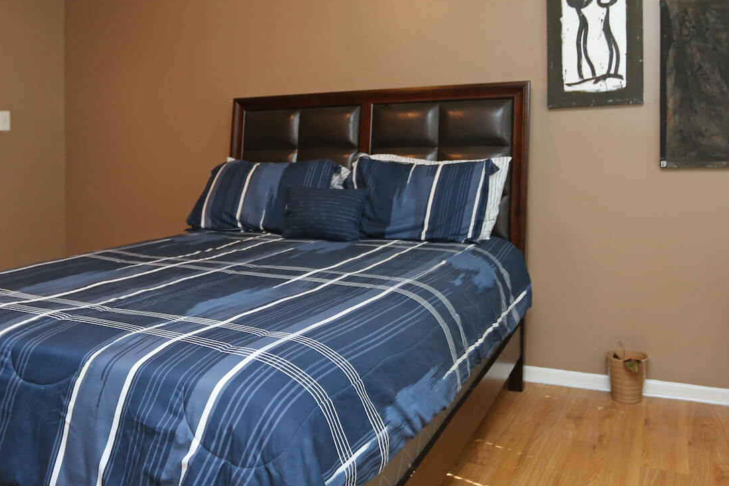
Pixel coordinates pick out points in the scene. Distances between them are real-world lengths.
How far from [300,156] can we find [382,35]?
785mm

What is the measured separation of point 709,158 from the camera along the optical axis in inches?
121

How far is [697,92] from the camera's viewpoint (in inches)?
120

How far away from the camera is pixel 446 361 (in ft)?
6.57

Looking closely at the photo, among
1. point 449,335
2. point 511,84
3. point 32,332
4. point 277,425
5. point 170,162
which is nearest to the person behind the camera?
point 277,425

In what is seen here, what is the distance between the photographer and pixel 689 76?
3055 mm

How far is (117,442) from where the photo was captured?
1338 millimetres

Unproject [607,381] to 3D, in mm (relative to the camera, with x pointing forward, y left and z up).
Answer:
(3377, -1093, -615)

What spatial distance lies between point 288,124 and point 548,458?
6.92 feet

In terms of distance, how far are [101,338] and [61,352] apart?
9 centimetres

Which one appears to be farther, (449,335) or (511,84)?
(511,84)

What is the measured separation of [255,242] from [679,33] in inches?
80.0

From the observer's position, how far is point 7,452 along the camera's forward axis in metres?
1.45

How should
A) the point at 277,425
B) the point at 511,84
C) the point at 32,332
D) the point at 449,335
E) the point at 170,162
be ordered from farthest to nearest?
the point at 170,162 → the point at 511,84 → the point at 449,335 → the point at 32,332 → the point at 277,425

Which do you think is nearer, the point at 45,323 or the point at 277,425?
the point at 277,425

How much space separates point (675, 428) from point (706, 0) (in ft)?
5.78

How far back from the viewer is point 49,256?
15.5 feet

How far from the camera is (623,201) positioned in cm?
327

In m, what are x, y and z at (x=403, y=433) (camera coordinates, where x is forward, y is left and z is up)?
(1.66, -0.08, -0.43)

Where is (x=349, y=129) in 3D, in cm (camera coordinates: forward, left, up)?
(364, 9, 61)

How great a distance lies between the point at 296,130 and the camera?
149 inches

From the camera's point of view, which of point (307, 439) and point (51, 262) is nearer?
point (307, 439)

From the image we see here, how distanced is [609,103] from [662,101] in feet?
0.71
